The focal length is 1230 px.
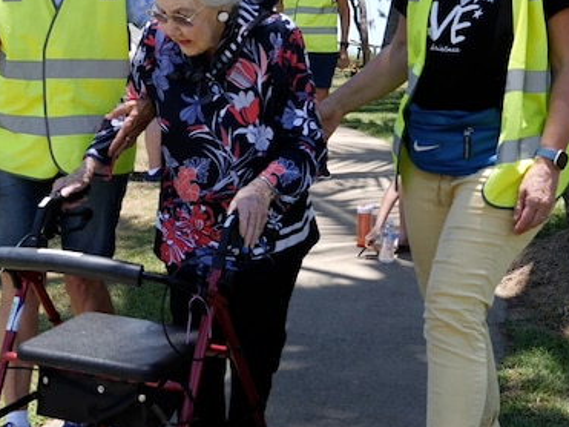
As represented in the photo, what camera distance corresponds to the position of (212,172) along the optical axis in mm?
3531

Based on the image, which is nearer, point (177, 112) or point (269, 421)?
point (177, 112)

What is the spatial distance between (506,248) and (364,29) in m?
40.3

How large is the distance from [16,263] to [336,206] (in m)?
5.96

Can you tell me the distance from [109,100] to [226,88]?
70 cm

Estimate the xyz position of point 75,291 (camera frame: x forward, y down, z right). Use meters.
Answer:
(4.13, 0.26, -0.70)

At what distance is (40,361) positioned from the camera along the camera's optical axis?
10.4 feet

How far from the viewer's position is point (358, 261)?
7.19 meters

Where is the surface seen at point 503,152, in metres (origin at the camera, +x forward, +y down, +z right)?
(3.36, -0.17, 0.60)

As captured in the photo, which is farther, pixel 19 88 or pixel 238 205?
pixel 19 88

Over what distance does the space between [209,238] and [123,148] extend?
44 centimetres

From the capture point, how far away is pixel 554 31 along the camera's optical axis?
3385 mm

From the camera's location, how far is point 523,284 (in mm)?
6248

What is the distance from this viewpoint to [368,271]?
274 inches

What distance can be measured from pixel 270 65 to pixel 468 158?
62 cm

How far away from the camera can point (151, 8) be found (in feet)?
13.0

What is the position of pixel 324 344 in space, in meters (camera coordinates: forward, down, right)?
(5.50, 0.59, 0.18)

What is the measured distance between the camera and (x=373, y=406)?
4.71 metres

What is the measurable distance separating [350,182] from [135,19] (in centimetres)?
625

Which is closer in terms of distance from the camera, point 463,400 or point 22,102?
point 463,400

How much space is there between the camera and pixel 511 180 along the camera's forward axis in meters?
3.34
